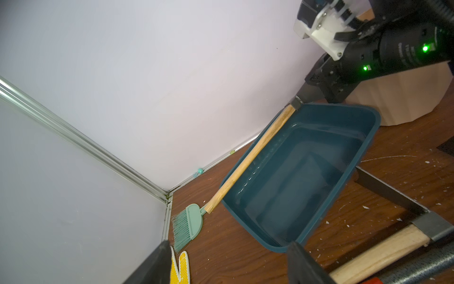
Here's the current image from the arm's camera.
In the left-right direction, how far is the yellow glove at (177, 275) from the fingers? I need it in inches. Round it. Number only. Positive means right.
-5

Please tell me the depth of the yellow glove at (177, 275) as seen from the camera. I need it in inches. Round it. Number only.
16

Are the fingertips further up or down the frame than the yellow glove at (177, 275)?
up

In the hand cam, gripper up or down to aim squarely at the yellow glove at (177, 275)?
down

